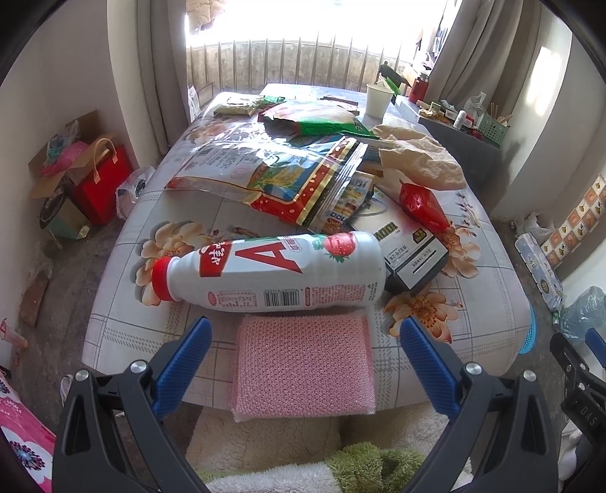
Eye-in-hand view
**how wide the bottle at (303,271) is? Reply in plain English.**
In reality, the bottle at (303,271) is 5.7 centimetres wide.

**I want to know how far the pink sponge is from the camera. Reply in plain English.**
The distance from the camera to the pink sponge is 15.5 centimetres.

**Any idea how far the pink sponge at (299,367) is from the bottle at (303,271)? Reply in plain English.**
A straight line from the pink sponge at (299,367) to the bottle at (303,271) would be 7.0 centimetres long.

